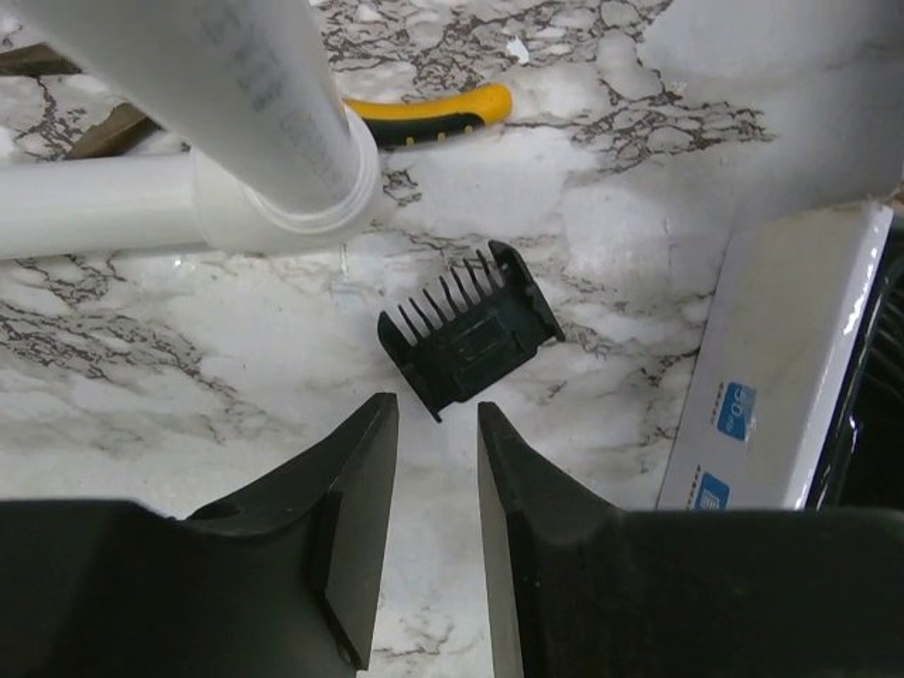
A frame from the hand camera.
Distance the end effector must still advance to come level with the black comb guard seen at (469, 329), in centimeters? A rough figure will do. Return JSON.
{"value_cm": 4}
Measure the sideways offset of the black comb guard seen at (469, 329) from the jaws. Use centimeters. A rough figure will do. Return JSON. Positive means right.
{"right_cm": 1}
